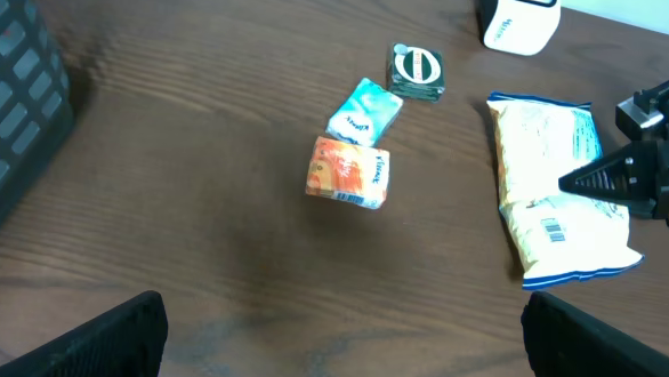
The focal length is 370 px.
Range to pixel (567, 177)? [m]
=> The camera is 0.371 m from pixel (567, 177).
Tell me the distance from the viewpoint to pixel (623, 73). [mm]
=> It's 532 mm away.
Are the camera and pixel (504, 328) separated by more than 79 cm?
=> no
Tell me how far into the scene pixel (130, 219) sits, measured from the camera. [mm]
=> The depth is 319 mm.
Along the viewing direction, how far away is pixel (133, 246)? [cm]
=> Its depth is about 31.0 cm.
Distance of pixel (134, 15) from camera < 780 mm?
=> yes
